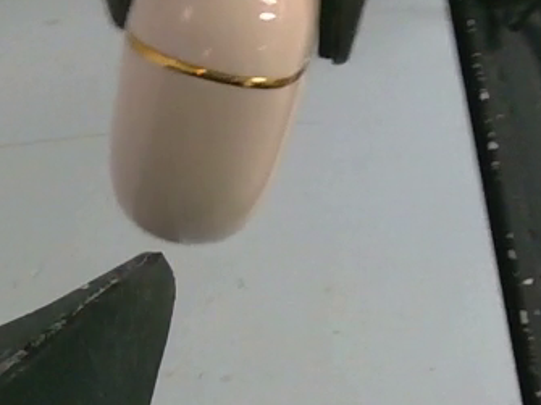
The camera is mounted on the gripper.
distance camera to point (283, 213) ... 0.385 m
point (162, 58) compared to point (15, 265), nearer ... Point (162, 58)
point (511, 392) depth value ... 0.376 m
